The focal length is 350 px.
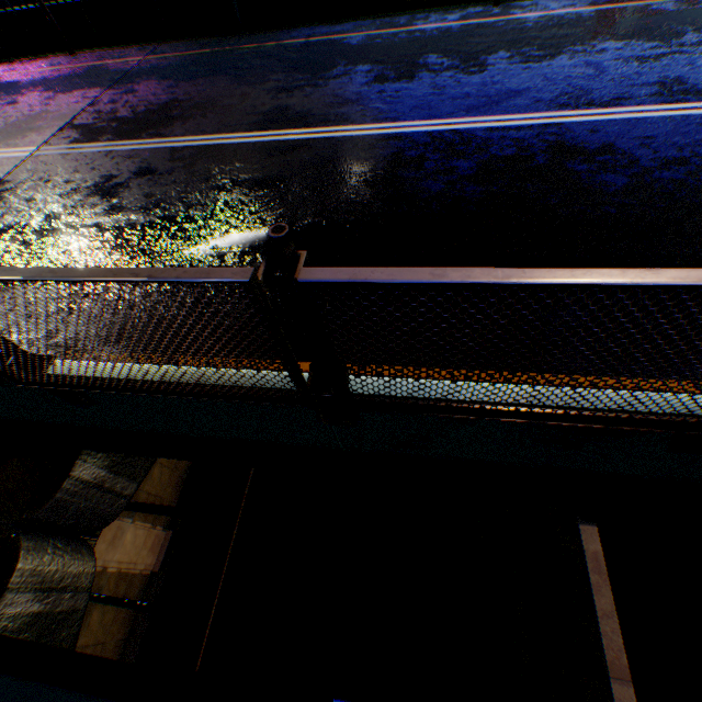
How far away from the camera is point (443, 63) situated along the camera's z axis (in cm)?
884

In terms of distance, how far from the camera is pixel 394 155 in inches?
263

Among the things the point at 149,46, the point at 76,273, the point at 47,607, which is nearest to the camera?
the point at 76,273

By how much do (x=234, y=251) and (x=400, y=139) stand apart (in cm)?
410

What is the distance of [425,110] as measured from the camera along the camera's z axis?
755cm

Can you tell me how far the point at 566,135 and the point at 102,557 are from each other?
2130 cm

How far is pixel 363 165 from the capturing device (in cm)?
662

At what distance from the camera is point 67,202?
7.16 metres

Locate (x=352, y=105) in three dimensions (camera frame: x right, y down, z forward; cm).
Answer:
(4, -565, 809)

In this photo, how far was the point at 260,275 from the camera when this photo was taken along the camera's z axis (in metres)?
1.48

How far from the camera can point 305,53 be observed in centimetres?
1046

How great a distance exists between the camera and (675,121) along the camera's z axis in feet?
20.4

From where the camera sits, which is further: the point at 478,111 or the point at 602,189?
the point at 478,111

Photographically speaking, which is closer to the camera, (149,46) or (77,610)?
(77,610)

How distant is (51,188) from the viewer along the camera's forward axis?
7.59 m

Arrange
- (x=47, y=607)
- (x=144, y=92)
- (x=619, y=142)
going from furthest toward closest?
(x=144, y=92)
(x=619, y=142)
(x=47, y=607)

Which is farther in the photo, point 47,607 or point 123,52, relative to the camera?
point 123,52

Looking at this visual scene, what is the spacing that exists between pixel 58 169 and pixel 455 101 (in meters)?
9.08

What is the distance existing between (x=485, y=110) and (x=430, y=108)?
3.75 ft

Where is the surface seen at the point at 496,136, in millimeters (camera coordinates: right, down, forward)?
(2743, -4047, 6625)

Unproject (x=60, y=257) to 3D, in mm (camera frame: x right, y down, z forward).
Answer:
(-5053, -1633, 6113)

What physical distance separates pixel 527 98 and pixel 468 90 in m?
1.28

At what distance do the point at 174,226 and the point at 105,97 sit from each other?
7917mm
